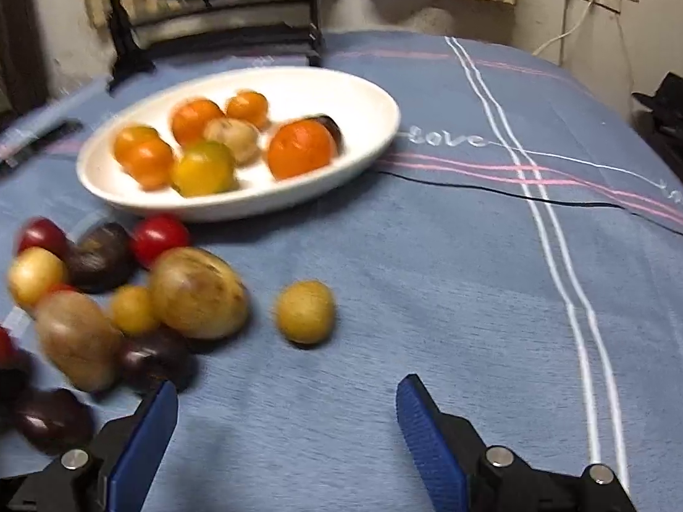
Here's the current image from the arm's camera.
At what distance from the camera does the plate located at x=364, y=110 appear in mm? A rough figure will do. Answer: That's 292mm.
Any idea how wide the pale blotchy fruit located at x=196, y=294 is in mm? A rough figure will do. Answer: I'd say 46mm.
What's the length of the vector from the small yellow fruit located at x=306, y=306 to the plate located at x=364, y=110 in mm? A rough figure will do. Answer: Estimated: 215mm.
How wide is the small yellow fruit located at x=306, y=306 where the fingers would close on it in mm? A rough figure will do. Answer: roughly 25mm
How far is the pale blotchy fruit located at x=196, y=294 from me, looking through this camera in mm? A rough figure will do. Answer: Maybe 146mm.
